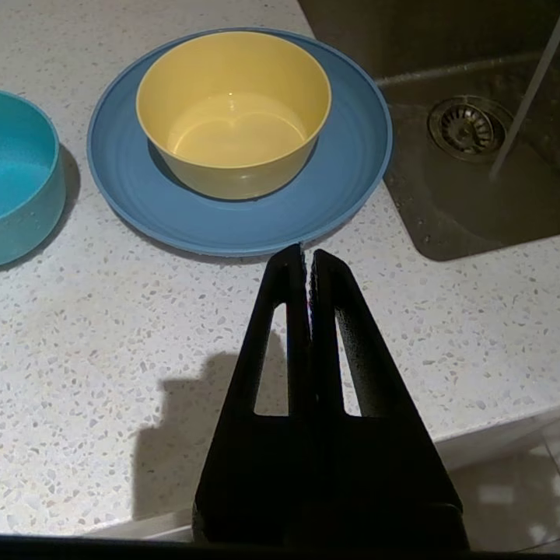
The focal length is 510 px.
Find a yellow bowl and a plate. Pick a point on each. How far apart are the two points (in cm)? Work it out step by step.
Yellow bowl: at (232, 106), depth ≈ 38.1 cm
Plate: at (208, 226), depth ≈ 33.6 cm
Gap in the image plane ≈ 9.7 cm
Depth gap = 38.1 − 33.6 = 4.5 cm
Total distance = √(gap in the image plane² + depth gap²) = √(9.7² + 4.5²) = 10.7 cm
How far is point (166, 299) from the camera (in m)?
0.320
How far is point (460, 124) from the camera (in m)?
0.657
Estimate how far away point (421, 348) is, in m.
0.302
